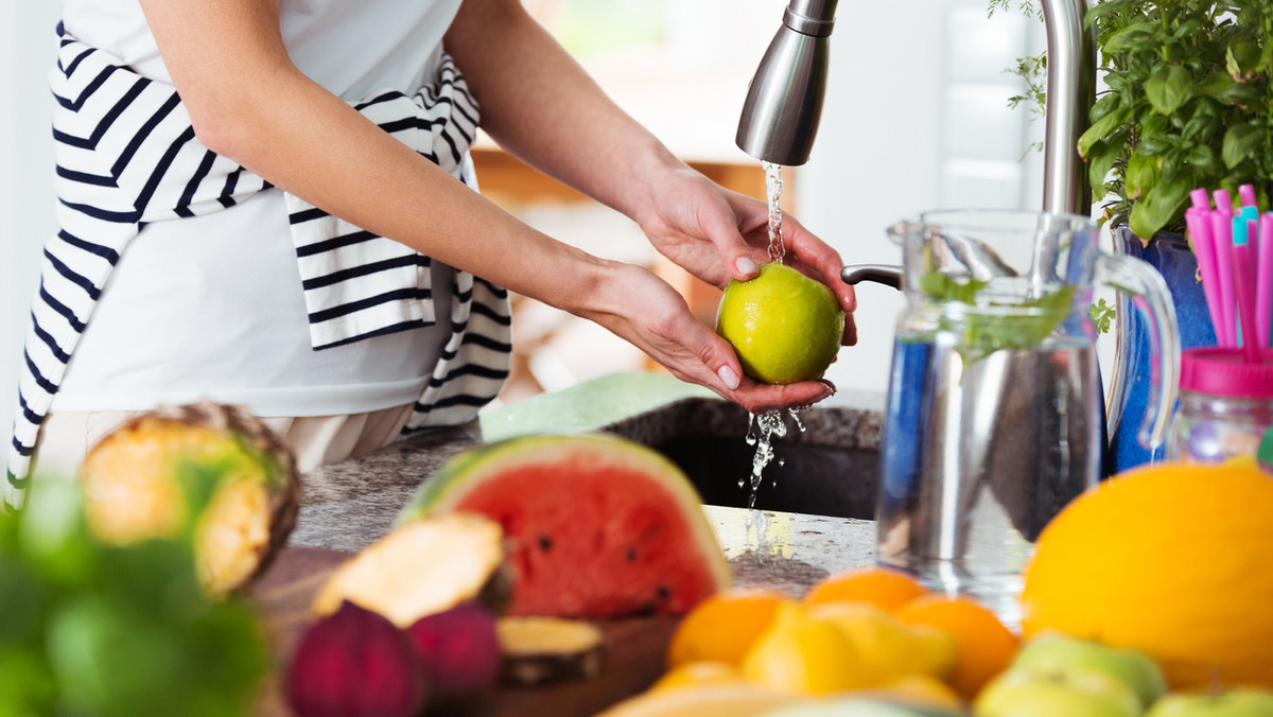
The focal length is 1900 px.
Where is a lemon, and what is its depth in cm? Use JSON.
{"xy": [890, 641], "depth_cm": 95.5}
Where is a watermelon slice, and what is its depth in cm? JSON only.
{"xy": [587, 524], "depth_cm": 113.5}
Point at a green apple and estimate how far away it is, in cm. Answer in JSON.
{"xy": [1094, 661], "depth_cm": 94.6}
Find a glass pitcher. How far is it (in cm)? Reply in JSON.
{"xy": [1000, 390], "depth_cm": 122.2}
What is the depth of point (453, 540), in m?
1.03
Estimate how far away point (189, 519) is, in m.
0.82
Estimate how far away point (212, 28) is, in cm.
167.3
